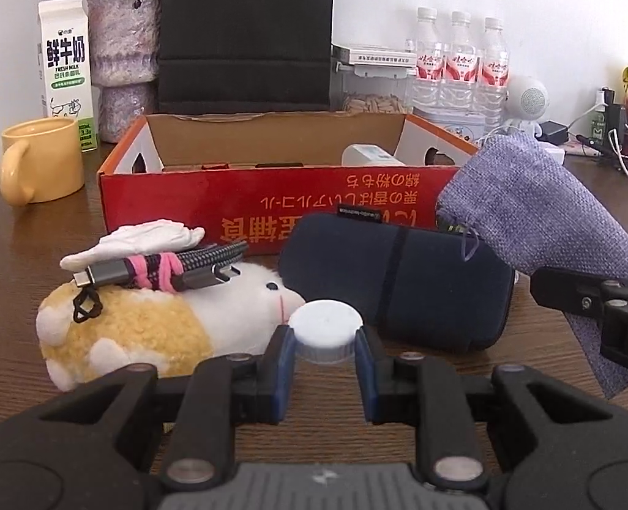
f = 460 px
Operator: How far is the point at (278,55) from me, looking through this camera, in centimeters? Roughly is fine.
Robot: Somewhere near 62 centimeters.
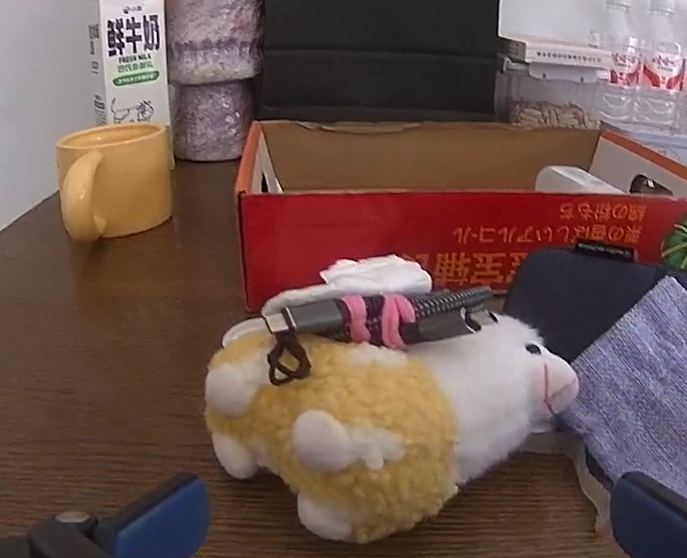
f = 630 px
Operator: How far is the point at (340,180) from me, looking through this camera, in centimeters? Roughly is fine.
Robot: Somewhere near 57 centimeters.
